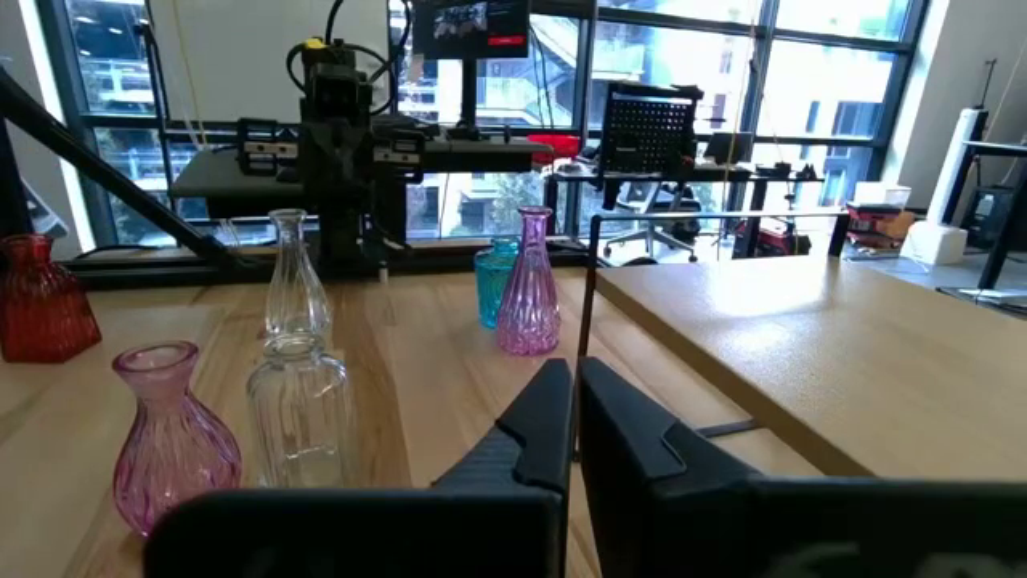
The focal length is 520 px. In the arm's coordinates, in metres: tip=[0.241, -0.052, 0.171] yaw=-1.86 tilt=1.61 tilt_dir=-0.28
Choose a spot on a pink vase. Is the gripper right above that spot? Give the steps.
Pink vase: pixel (530, 310)
Spot straight below the gripper: below the image
Error right in the image: about 0.001 m
Error up in the image: about 0.395 m
Image right, in the arm's axes = (cos(yaw), sin(yaw)) = (cos(-1.86), sin(-1.86)) = (-0.285, -0.958)
Image up, in the arm's axes = (-sin(yaw), cos(yaw)) = (0.958, -0.285)
Move = error right * image right + error up * image up = 0.001 * (-0.285, -0.958) + 0.395 * (0.958, -0.285) = (0.378, -0.114) m
New position = tip + move = (0.241, -0.052) + (0.378, -0.114) = (0.619, -0.166) m
Distance to move = sqrt(0.378^2 + (-0.114)^2) = 0.395 m
Lined up (within 0.02 m)? 0.395 >= 0.02, so no
